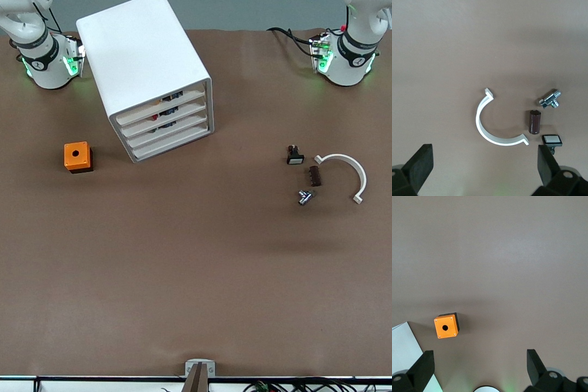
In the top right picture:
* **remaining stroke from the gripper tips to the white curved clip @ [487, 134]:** 32.8 centimeters
